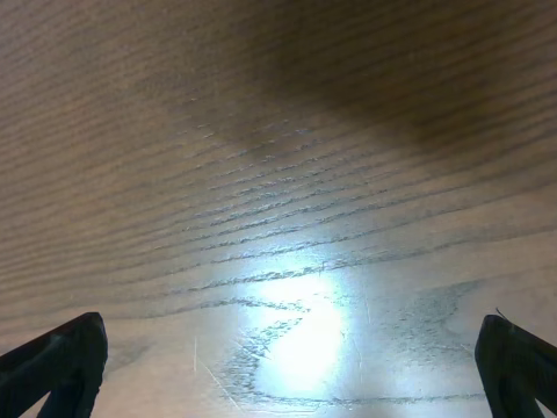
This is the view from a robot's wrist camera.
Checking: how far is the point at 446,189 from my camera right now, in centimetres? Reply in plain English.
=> Its depth is about 14.6 centimeters.
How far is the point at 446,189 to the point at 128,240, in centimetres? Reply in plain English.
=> Roughly 14.4 centimeters.
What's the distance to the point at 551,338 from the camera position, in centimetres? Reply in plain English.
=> It's about 15.1 centimeters away.
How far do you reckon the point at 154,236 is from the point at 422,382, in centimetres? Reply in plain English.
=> Approximately 14.0 centimeters.
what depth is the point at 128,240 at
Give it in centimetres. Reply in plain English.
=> About 18.2 centimeters.
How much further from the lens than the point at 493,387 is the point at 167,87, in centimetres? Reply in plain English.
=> Around 7.3 centimeters, I think.
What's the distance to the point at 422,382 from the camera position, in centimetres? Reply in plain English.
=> Roughly 16.8 centimeters from the viewpoint.
